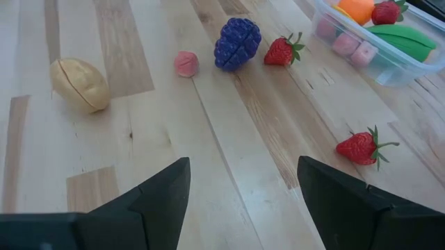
Prompt: Can you tell how far the tan potato at column 79, row 84 is from the camera in inches? Answer in JSON.
Response: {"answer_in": 7.7}

Prompt: Wider than 0.9 inches? I mean the tan potato at column 79, row 84. Answer in JSON.
Response: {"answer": true}

